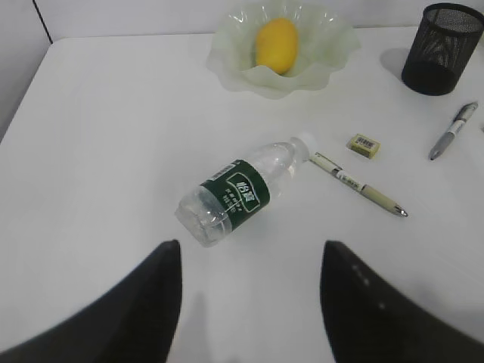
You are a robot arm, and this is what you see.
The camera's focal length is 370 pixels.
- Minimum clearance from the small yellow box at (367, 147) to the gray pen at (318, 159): 38 mm
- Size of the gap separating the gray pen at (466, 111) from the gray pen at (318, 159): 93 mm
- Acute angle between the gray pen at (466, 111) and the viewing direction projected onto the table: 42°
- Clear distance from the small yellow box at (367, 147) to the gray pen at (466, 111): 60 mm
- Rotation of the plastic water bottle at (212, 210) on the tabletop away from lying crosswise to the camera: 44°
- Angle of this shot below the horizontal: 52°
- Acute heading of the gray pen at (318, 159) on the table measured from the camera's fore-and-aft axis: 44°
